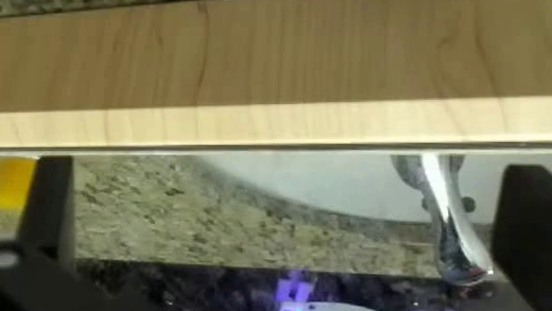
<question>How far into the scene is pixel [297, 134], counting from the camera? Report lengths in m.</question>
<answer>~0.297 m</answer>
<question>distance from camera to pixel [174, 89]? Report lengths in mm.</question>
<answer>~309 mm</answer>
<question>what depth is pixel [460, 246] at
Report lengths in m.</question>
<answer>~0.399 m</answer>
